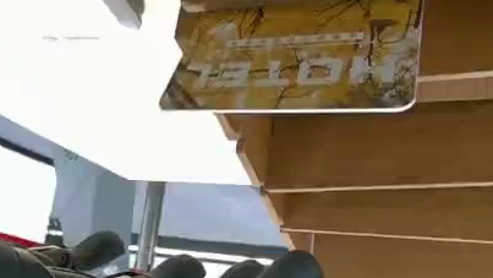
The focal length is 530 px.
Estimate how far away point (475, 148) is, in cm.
16.9
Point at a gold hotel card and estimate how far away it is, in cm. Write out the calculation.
Pixel: (297, 54)
Endpoints: (182, 61), (419, 49)
Apparent size = √((419 - 182)² + (61 - 49)²) = 237 px
Real size ≈ 5.5 cm
Depth = focal length · real size / apparent size = 530 · 5.5 / 237 = 12.3 cm
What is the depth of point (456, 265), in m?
0.214
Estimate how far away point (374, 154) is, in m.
0.186
